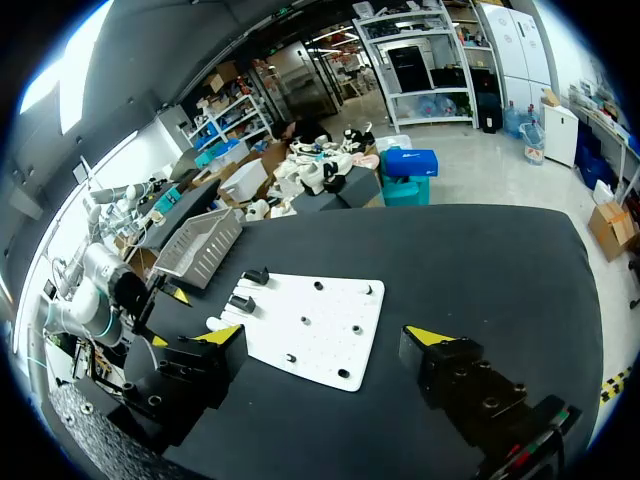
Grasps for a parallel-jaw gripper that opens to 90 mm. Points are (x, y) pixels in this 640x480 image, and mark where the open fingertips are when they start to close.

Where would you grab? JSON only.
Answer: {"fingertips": [[238, 319], [252, 293]]}

